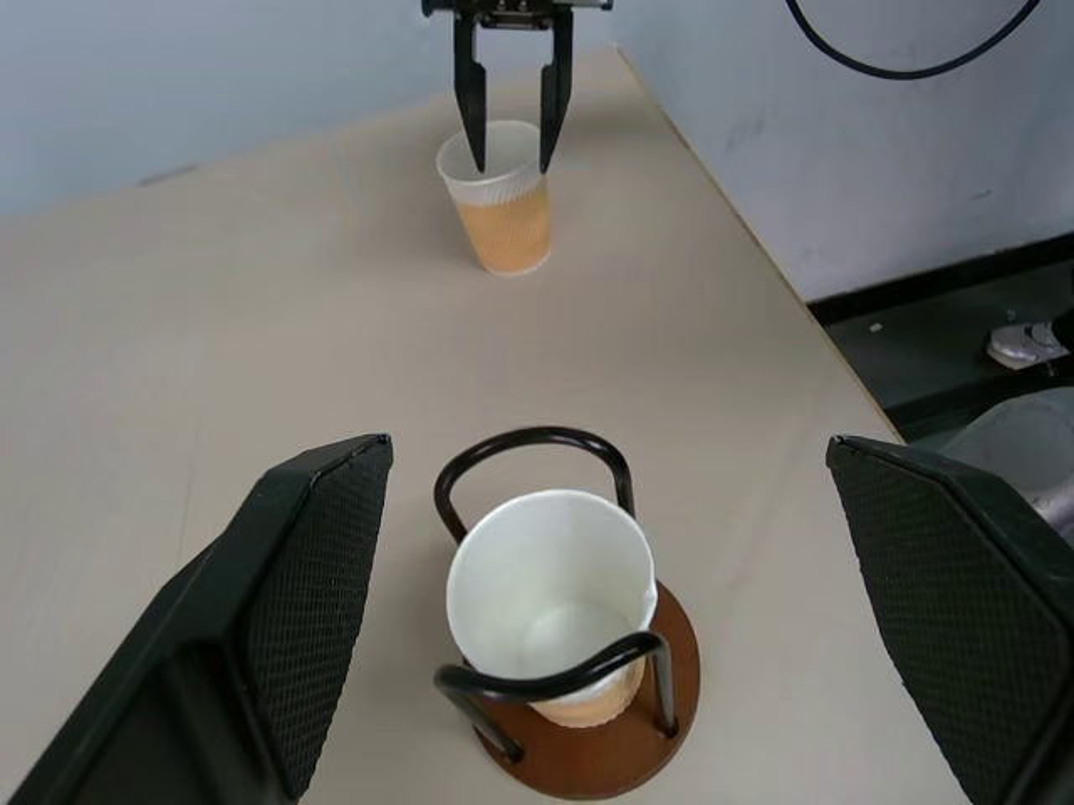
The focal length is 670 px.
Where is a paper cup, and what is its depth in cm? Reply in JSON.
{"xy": [500, 202], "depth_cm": 41.3}
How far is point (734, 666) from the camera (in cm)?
27.6
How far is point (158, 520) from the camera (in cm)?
37.8
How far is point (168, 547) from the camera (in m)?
0.36
